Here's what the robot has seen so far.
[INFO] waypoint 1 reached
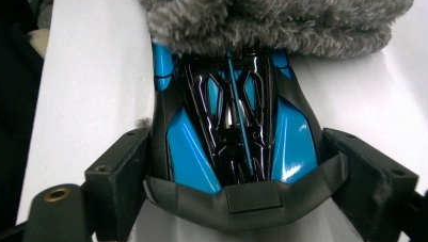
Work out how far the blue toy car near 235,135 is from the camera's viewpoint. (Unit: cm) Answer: 7.6 cm
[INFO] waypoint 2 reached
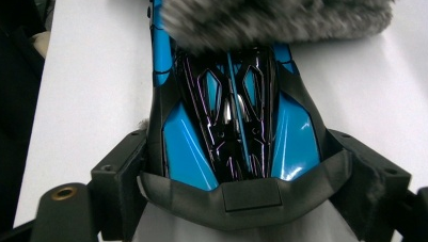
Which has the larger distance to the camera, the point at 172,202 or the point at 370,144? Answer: the point at 370,144
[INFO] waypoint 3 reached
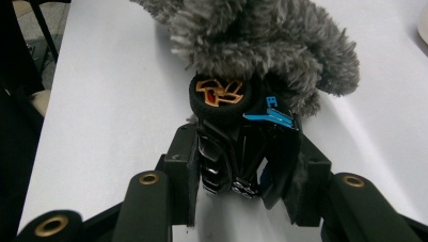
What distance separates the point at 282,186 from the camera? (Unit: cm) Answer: 7.3 cm
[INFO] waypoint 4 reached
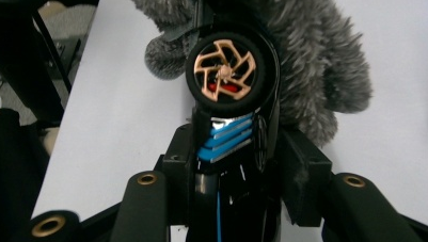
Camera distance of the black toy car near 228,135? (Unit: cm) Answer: 7.6 cm
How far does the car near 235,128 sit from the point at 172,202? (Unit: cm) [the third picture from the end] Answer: 3.0 cm
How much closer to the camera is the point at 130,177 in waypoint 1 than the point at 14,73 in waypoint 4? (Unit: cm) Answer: 28.6 cm
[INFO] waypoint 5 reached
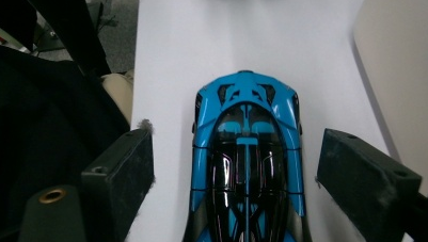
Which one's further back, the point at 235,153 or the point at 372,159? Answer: the point at 235,153
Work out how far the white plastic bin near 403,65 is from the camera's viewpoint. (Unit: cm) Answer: 13.0 cm
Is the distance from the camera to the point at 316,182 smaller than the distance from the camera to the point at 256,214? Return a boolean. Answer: false
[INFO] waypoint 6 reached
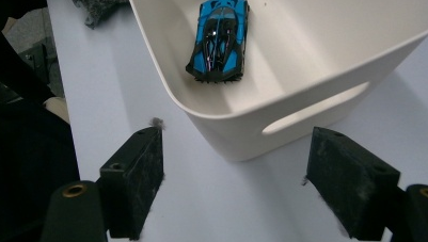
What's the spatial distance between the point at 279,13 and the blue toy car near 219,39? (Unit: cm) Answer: 10.9 cm
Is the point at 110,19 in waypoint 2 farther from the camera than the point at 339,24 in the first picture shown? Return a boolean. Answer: true
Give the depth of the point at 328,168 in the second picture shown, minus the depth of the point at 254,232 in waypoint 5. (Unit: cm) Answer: -4.2 cm
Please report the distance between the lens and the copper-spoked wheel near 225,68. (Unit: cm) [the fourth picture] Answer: 7.5 cm
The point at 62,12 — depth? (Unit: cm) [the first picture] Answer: 14.4 cm
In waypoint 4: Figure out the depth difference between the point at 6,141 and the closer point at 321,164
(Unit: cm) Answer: 19.1 cm
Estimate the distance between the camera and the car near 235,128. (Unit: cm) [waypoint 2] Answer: 7.5 cm
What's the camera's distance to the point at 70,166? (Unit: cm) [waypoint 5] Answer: 21.4 cm
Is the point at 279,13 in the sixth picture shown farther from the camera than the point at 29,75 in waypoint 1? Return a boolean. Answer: true
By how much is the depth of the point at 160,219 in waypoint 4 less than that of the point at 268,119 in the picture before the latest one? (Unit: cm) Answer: 8.9 cm
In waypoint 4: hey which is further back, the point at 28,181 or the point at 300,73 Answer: the point at 28,181
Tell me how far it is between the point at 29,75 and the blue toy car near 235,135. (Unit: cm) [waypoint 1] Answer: 22.8 cm
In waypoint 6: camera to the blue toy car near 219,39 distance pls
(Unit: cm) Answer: 28.7 cm
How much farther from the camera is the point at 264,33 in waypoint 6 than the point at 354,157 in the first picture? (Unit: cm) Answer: 25.3 cm
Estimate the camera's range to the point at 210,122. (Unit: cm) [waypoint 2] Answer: 7.6 cm
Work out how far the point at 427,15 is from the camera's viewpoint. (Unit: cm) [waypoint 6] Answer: 16.6 cm
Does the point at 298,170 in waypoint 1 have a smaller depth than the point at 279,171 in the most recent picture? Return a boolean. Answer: true
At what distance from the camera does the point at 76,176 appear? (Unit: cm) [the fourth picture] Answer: 16.5 cm
